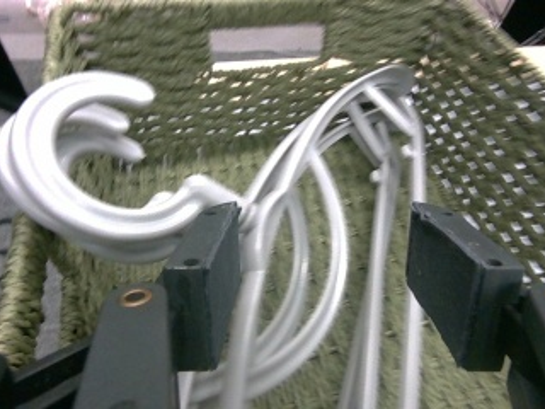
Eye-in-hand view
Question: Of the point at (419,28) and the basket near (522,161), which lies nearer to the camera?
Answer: Between the point at (419,28) and the basket near (522,161), the one that comes first in depth is the basket near (522,161).

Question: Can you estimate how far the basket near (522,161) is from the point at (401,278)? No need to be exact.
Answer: The direct distance between the point at (401,278) and the basket near (522,161) works out to 0.10 m.

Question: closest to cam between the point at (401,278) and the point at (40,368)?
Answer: Of the point at (40,368) and the point at (401,278), the one nearer the lens is the point at (40,368).

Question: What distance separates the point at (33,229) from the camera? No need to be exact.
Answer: From where the picture was taken, the point at (33,229) is about 0.13 m away.

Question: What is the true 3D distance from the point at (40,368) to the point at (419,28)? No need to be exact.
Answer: The segment joining the point at (40,368) and the point at (419,28) has a length of 0.30 m.

